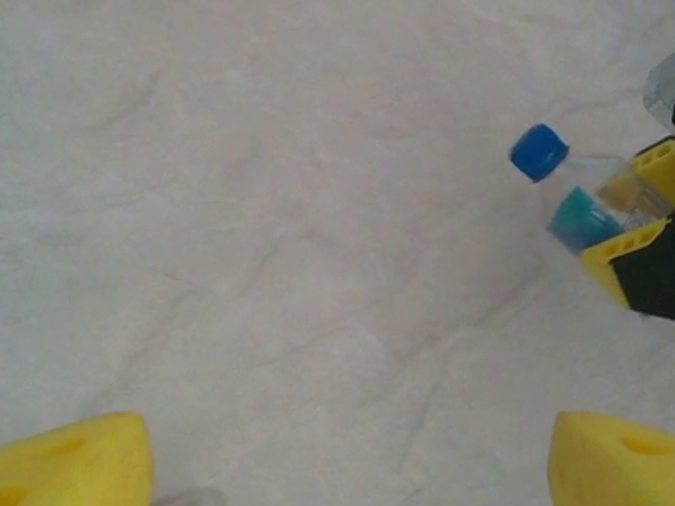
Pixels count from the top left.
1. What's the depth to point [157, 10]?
17.3 in.
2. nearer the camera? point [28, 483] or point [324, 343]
Point [28, 483].
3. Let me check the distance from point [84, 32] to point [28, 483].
16.0 in.
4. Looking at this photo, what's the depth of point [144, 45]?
16.9 in.
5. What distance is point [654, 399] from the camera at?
19.8 in.
